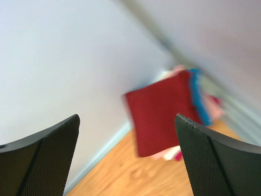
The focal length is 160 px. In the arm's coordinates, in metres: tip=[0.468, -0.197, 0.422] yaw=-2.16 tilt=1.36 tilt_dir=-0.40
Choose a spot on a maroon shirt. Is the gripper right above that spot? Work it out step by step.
Maroon shirt: at (160, 114)
Going straight down, the gripper lands at: (224, 151)
Offset right in the image ≈ -0.130 m
Offset up in the image ≈ 0.110 m
Image right, in the arm's axes = (cos(yaw), sin(yaw)) = (cos(-2.16), sin(-2.16)) = (-0.556, -0.831)
Image up, in the arm's axes = (-sin(yaw), cos(yaw)) = (0.831, -0.556)
Move = offset right × image right + offset up × image up = -0.130 × (-0.556, -0.831) + 0.110 × (0.831, -0.556) = (0.164, 0.047) m
Goal = tip + move = (0.468, -0.197) + (0.164, 0.047) = (0.632, -0.150) m
Length of the move = √(0.164² + 0.047²) = 0.171 m
Lined up (within 0.02 m)? 0.171 ≥ 0.02, so no
